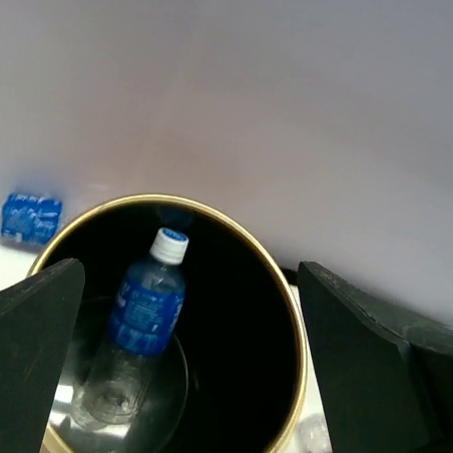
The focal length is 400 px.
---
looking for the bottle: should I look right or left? left
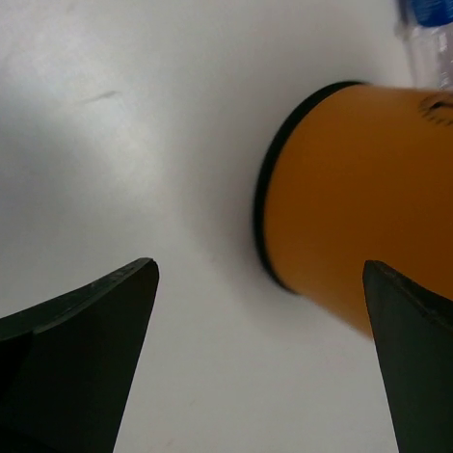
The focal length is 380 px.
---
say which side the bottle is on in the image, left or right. right
